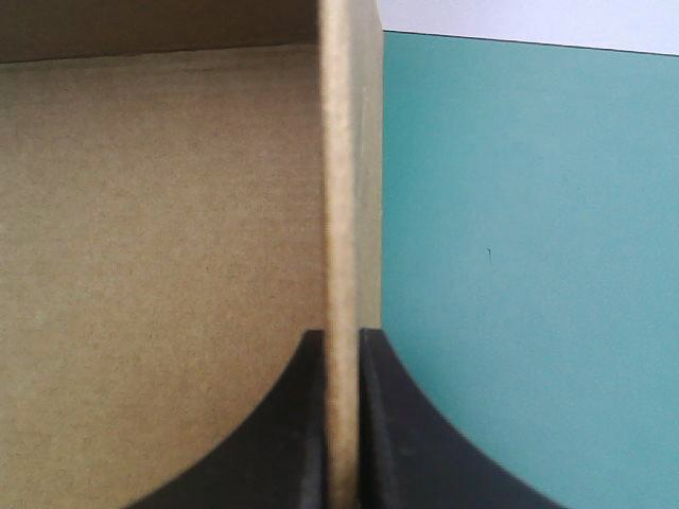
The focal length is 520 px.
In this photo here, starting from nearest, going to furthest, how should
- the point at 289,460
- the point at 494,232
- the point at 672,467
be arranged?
the point at 289,460 < the point at 672,467 < the point at 494,232

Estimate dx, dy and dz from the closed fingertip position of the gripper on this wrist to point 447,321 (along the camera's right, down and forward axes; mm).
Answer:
(83, 39, 283)

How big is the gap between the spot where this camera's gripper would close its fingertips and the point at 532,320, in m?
0.309

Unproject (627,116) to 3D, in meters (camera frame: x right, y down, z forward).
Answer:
(0.244, -0.096, 0.447)

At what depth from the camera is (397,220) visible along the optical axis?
449 millimetres

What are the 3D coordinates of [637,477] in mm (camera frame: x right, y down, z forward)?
(193, 160, 340)

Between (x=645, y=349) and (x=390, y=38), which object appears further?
(x=390, y=38)

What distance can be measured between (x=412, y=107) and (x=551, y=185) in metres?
0.143

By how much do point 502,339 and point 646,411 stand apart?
101mm

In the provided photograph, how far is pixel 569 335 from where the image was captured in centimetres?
38.5

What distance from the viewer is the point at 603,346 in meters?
0.377

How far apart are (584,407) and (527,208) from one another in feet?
0.513

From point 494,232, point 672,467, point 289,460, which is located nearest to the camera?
point 289,460

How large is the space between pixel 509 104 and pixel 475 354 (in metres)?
0.228

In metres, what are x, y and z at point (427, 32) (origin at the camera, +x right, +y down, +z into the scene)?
(0.087, -0.195, 0.520)

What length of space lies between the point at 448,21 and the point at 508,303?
28.7 centimetres

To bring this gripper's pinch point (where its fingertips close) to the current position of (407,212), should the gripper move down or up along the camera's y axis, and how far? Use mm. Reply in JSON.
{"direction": "up", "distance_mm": 47}

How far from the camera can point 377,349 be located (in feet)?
0.348

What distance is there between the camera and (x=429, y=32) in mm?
519

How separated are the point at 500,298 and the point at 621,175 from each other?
0.473 ft

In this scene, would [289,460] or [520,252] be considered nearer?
[289,460]

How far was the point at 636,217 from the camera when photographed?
411 mm

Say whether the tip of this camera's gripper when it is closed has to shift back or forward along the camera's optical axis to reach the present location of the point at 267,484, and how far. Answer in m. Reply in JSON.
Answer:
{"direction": "back", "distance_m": 0.059}

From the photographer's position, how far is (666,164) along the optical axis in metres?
0.423

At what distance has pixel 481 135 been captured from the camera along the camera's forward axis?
0.467 m

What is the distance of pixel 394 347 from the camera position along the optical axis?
406 mm

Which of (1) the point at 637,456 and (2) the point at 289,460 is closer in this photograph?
(2) the point at 289,460
